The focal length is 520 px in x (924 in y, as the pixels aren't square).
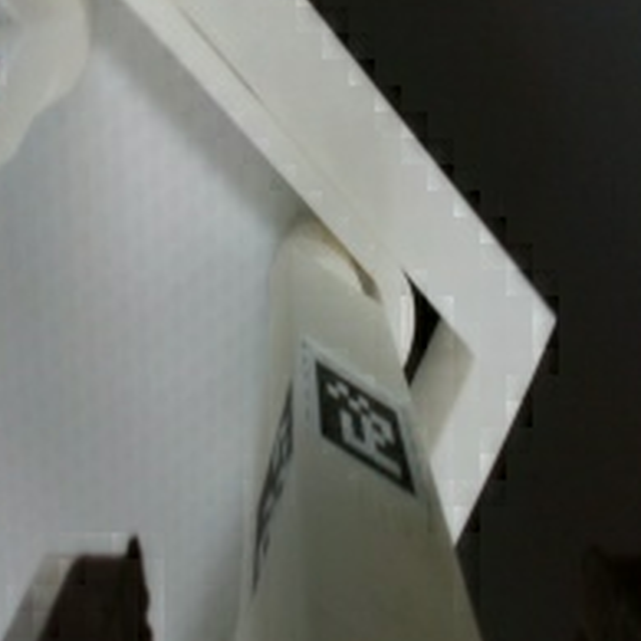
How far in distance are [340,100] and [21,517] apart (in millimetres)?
146

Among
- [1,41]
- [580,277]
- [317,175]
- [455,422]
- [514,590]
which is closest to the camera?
[1,41]

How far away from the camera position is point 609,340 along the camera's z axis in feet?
0.689

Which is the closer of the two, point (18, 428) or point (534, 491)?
point (18, 428)

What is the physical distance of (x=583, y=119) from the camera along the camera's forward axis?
0.191 metres

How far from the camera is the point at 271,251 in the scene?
18.5 cm

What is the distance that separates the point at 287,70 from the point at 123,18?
58 millimetres

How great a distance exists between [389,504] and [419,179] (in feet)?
0.258

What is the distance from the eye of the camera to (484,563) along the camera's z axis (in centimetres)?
22.4

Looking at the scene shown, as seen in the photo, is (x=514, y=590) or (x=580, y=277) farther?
(x=514, y=590)

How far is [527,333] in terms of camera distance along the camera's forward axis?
171 millimetres

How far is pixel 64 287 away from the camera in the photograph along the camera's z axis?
0.180 metres

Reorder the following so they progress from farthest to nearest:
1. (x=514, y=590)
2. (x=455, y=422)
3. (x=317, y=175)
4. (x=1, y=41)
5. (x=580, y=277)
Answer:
(x=514, y=590), (x=580, y=277), (x=455, y=422), (x=317, y=175), (x=1, y=41)

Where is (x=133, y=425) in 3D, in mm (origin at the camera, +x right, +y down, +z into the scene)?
(-69, 22, 192)

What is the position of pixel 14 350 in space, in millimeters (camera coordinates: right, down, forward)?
(-106, 6, 182)

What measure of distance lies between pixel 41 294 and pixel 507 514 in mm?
187

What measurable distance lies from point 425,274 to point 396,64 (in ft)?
0.150

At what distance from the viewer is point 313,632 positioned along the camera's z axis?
0.219 feet

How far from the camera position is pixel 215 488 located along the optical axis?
201 millimetres

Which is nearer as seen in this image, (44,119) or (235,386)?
(44,119)

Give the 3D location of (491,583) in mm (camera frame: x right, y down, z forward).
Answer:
(75, 65, 227)

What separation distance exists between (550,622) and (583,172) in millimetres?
115

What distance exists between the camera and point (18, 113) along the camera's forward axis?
0.129m
